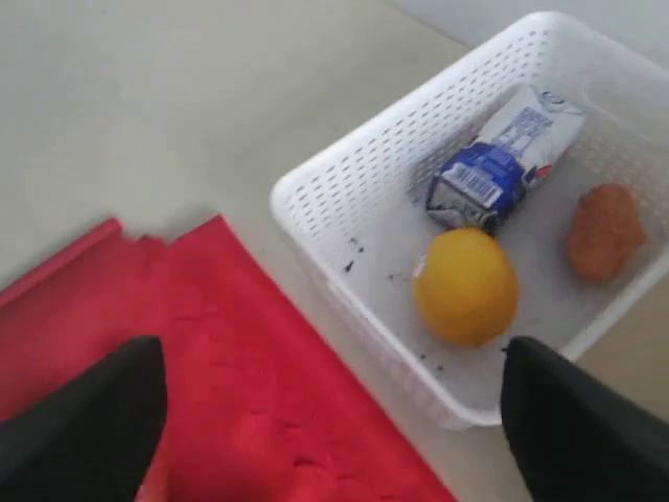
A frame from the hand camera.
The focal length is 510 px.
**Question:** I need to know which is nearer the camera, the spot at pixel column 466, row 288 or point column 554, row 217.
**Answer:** the spot at pixel column 466, row 288

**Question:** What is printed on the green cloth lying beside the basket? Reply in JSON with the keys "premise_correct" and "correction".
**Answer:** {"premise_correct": false, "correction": "The cloth-like material beside the basket is red, not green, and no print can be made out on it."}

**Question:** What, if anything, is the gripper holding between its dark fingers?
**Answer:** The gripper does not appear to be holding anything.

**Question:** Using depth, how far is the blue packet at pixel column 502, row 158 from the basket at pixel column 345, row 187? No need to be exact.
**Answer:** 9 cm

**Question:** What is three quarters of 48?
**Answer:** Thirty-six

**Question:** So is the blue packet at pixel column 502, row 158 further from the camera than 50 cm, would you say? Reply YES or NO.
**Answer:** NO

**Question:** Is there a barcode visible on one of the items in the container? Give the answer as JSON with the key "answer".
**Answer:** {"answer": "yes"}

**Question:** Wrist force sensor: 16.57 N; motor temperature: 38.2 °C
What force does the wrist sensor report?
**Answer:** The wrist sensor reports a force of 16.57 N.

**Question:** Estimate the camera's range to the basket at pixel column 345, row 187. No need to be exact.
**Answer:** 29 cm

